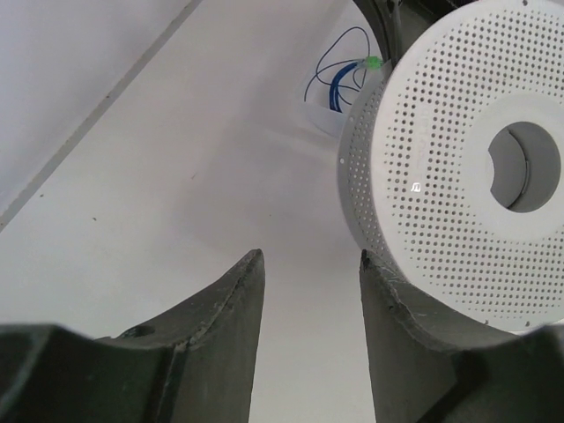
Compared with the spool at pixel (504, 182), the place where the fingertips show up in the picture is lower.
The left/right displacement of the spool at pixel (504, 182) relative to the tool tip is 12.8 centimetres to the right.
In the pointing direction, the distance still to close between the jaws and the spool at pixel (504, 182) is 9.5 centimetres.
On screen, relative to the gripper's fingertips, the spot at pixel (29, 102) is higher.
